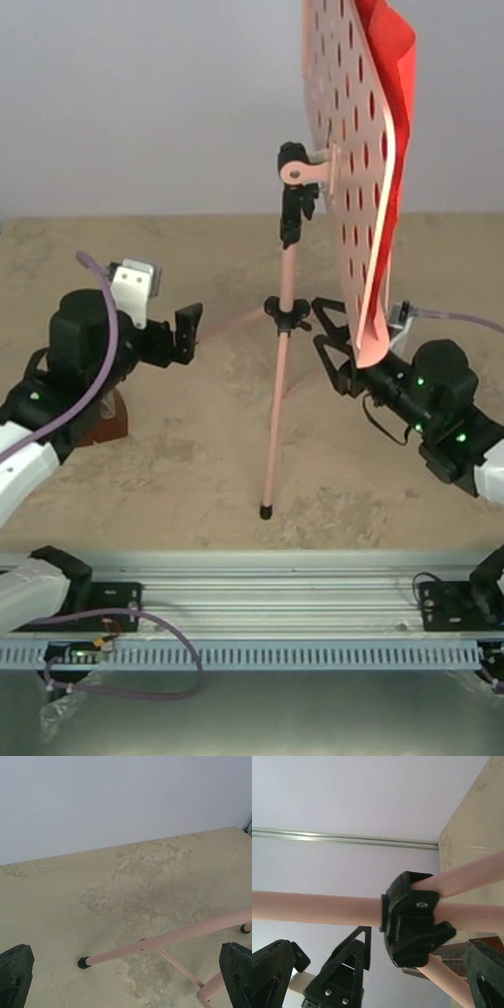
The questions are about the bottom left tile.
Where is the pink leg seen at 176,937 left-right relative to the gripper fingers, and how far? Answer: 0.054 m right
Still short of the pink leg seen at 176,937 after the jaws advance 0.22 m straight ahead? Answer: No
